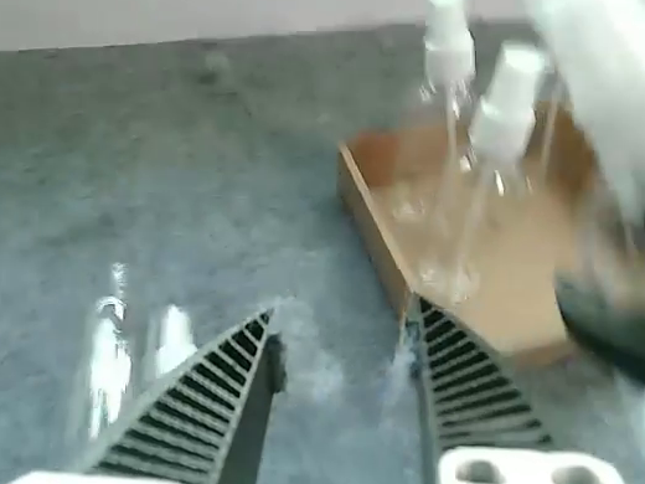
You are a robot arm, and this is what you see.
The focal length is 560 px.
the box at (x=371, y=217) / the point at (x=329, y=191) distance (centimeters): 6.6
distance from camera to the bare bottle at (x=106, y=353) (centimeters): 29.6
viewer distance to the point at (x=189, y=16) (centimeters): 45.7
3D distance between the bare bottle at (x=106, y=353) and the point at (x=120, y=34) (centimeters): 28.7
